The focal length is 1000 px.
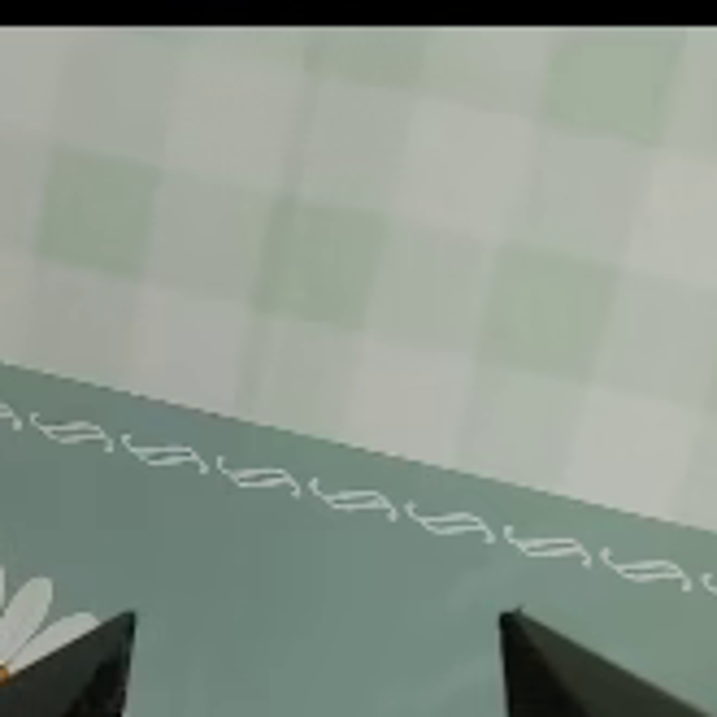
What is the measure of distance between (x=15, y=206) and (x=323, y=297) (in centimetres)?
11.3

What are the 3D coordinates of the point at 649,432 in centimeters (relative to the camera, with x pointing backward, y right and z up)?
(-34.6, 10.0, -2.6)

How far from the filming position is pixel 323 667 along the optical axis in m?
0.361

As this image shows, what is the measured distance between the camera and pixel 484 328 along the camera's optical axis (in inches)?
13.60

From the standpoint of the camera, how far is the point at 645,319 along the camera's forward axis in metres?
0.342

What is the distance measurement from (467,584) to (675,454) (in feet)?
0.279

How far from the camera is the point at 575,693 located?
15.4cm

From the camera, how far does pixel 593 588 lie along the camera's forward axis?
352 millimetres

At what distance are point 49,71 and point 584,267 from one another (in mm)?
192

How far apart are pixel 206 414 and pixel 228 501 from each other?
3.3 cm

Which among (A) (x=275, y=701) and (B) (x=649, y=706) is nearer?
(B) (x=649, y=706)

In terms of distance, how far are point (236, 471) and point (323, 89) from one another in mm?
135

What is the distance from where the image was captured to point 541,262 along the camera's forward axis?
1.121 ft

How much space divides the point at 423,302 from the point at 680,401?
3.67 inches

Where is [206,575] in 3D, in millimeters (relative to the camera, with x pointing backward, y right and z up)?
(-361, -56, -80)

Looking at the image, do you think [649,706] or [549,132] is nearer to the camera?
[649,706]

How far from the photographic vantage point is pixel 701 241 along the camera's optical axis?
338 millimetres

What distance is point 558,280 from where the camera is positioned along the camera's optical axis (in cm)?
34.2

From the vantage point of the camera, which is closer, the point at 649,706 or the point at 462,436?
the point at 649,706

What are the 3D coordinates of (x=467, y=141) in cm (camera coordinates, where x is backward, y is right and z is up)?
(-33.9, 3.6, 7.1)

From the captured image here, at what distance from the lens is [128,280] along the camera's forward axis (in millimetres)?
351
